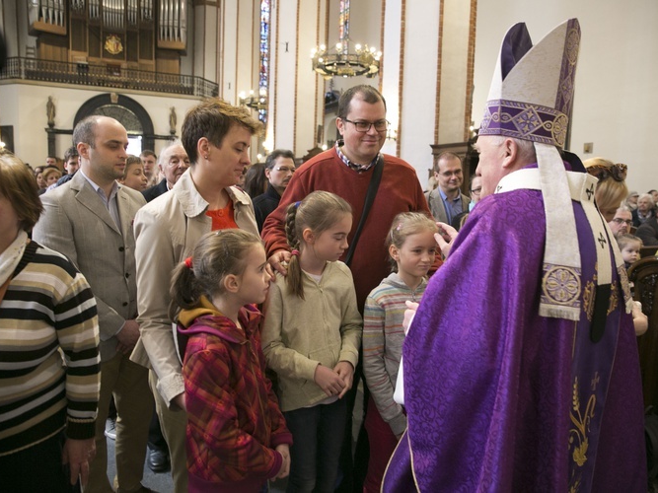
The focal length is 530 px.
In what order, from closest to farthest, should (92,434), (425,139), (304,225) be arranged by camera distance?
(92,434) < (304,225) < (425,139)

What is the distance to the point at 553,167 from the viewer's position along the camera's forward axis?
55.0 inches

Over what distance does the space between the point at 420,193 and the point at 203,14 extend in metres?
24.5

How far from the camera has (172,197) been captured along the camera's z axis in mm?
1922

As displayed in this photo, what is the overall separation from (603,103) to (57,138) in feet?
58.9

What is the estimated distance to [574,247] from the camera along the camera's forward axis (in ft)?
4.32

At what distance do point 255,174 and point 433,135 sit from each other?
13.9 ft

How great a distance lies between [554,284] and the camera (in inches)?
51.4

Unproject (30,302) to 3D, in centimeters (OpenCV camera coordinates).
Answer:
(-91, 17, 164)

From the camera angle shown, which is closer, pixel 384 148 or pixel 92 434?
pixel 92 434

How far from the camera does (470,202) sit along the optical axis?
541cm

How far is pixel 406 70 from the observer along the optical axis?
8.34 m

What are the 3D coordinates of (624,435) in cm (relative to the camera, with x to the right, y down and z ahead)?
(86, 55, 152)

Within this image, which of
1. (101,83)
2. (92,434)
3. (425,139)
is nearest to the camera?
(92,434)

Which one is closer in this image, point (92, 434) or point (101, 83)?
point (92, 434)

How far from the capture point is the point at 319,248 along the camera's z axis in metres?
2.16

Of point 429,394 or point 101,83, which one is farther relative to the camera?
point 101,83

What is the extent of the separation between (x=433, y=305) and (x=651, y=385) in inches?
109

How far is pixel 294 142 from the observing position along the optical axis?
14.0m

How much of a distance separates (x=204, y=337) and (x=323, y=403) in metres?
0.70

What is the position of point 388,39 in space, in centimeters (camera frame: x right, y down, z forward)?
(97, -339, 866)

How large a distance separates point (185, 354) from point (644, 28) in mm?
11042

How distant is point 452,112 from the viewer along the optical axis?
8146mm
